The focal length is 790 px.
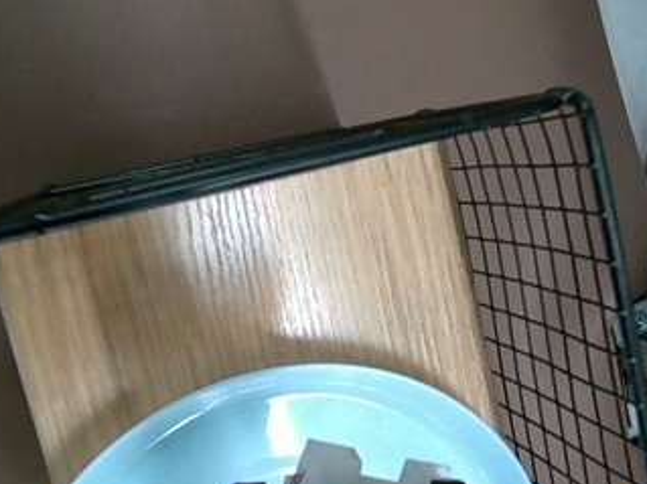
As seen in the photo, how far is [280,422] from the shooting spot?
0.267 m

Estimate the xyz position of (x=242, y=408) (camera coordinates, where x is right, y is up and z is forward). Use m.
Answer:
(-0.026, -0.054, 0.261)

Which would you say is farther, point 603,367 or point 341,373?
point 603,367

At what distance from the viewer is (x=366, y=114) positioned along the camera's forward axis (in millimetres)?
434

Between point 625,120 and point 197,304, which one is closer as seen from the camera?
point 197,304

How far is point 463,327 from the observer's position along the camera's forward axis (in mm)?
285

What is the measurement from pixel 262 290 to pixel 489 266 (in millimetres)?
236

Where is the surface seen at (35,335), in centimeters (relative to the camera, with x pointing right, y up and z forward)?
(-8.9, -2.9, 25.5)

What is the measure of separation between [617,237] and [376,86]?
0.255 metres

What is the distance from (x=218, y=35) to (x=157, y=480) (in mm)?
241

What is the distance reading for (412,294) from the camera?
28.0cm

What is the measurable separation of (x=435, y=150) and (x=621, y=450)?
1.091ft

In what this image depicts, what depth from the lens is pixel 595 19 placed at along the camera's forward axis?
46.0 cm

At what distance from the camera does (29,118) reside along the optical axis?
0.398m

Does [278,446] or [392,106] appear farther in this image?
[392,106]

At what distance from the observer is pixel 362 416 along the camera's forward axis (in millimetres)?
271

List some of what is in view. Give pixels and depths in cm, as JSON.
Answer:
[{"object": "plate", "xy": [179, 476], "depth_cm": 26.0}]

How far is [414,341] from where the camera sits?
282 millimetres
